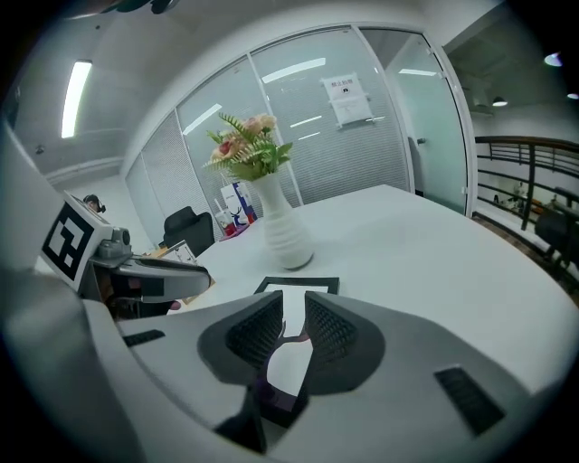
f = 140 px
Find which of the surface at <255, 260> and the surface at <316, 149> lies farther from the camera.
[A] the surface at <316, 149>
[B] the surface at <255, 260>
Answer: [A] the surface at <316, 149>
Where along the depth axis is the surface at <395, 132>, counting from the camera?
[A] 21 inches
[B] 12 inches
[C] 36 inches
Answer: [C] 36 inches
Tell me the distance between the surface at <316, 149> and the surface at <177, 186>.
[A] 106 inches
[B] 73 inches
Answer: [B] 73 inches
